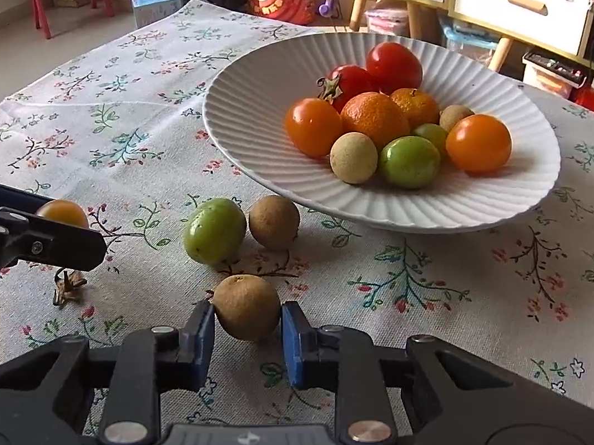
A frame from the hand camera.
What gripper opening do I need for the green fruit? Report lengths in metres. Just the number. 0.026
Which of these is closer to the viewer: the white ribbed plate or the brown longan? brown longan
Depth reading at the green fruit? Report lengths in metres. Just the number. 0.184
